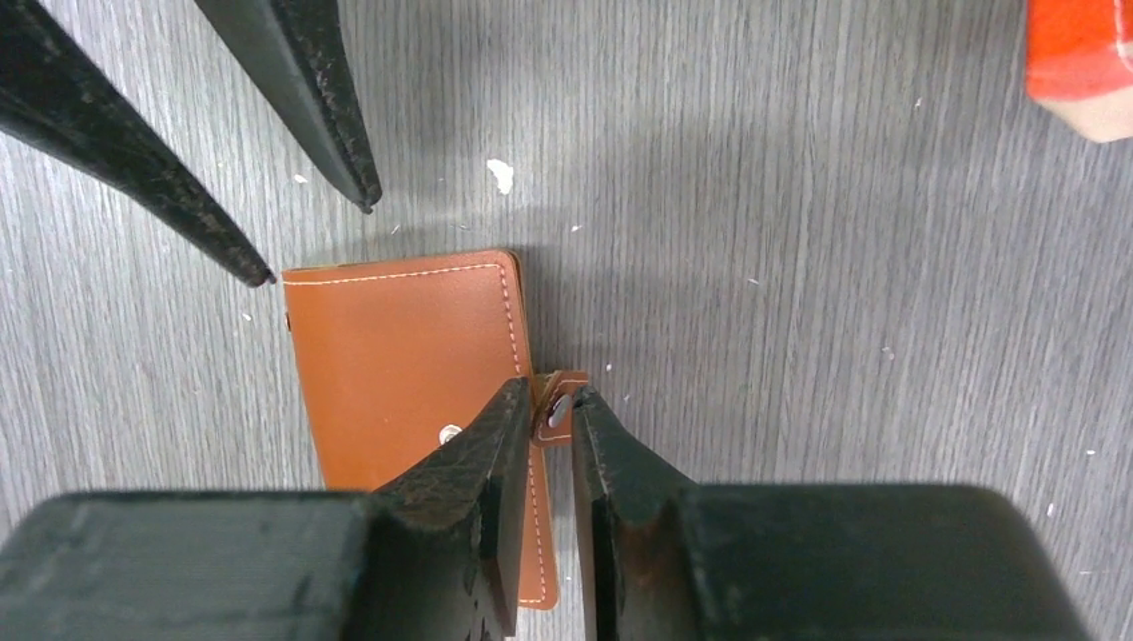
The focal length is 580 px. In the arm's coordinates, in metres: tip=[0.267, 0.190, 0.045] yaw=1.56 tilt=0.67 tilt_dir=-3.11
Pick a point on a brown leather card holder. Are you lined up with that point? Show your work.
Brown leather card holder: at (406, 326)
Going straight down, the gripper lands at: (551, 375)
Error right in the image ≈ -0.040 m
Error up in the image ≈ 0.016 m
Image right, in the arm's axes = (cos(yaw), sin(yaw)) = (cos(1.56), sin(1.56)) = (0.011, 1.000)
Image up, in the arm's axes = (-sin(yaw), cos(yaw)) = (-1.000, 0.011)
Move = error right · image right + error up · image up = -0.040 · (0.011, 1.000) + 0.016 · (-1.000, 0.011) = (-0.016, -0.040) m
Target = tip + move = (0.267, 0.190) + (-0.016, -0.040) = (0.251, 0.150) m
Distance to move = √((-0.016)² + (-0.040)²) = 0.043 m
Lined up (within 0.02 m)? 0.043 ≥ 0.02, so no
